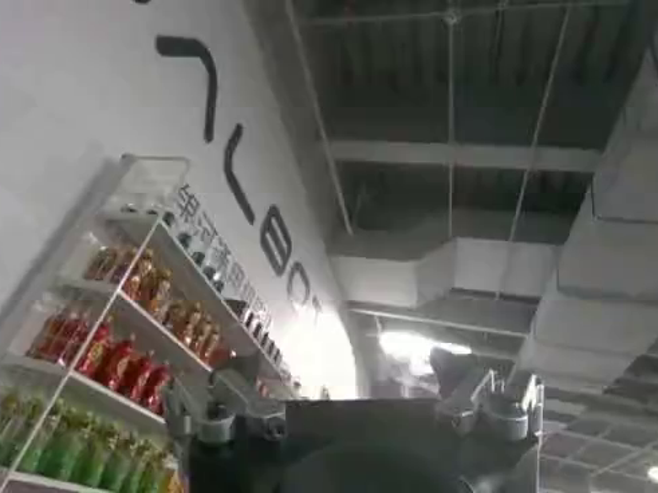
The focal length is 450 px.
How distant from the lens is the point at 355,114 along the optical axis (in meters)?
4.42

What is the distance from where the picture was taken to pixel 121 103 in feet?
6.61

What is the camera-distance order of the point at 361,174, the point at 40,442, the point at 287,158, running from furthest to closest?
the point at 361,174 > the point at 287,158 > the point at 40,442

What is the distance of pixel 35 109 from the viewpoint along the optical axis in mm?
1631

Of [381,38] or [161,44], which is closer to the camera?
[161,44]

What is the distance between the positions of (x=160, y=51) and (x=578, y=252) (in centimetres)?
359.0

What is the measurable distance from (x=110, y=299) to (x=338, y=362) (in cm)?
487.9

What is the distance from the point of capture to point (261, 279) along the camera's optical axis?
361.9 cm

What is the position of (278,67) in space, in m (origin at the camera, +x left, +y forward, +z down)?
(0.391, 3.435, -1.373)

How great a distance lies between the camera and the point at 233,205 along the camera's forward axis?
306.7 cm

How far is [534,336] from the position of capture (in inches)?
206.27

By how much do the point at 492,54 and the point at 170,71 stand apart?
2663 mm

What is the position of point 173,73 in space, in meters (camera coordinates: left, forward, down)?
(0.812, 2.324, -0.904)

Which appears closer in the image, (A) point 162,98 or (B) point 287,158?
(A) point 162,98

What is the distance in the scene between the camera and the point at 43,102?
1.66m

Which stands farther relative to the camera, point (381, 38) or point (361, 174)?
point (361, 174)

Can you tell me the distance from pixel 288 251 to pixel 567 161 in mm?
2477

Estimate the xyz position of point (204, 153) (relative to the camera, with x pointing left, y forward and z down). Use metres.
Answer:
(0.746, 2.668, -0.556)

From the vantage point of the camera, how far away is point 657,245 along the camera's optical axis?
11.559ft

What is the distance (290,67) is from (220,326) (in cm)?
221.3

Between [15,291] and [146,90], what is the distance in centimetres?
110.0

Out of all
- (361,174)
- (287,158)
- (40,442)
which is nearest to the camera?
(40,442)

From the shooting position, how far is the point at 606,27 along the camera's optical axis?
3249mm
